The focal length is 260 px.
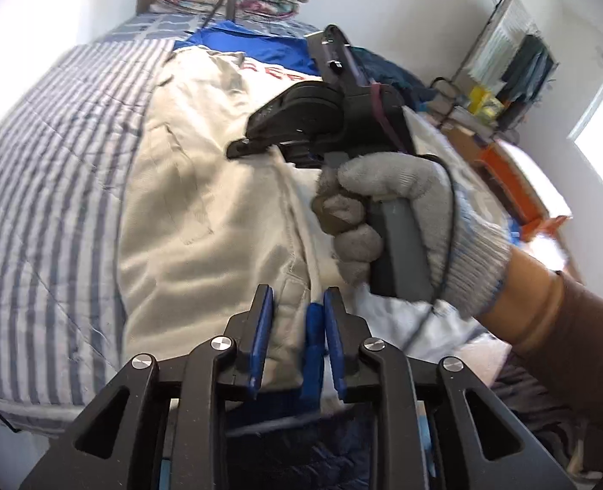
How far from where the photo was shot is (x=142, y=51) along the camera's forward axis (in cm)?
37.1

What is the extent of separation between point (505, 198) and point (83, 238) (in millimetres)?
1974

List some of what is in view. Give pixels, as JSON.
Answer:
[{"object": "striped bed", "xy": [41, 180]}]

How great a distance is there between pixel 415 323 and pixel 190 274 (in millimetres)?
191

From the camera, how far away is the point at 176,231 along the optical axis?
0.18 meters

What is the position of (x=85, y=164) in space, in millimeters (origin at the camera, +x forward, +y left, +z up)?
(193, 222, 79)

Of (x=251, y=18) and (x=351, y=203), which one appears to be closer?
(x=351, y=203)

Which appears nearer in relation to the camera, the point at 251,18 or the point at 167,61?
the point at 167,61

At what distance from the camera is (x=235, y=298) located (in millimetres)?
148

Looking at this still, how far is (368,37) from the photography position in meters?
1.42

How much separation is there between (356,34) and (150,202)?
6.427 feet

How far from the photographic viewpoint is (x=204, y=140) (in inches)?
9.04

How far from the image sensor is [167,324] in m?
0.13

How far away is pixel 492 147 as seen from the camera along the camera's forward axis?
139.1 cm

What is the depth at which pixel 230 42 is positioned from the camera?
45.9 cm

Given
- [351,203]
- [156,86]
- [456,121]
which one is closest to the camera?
[351,203]

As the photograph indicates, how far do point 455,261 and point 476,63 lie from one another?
232.3 cm

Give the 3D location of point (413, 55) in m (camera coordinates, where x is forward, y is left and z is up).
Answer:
(1.581, -0.930, 1.519)
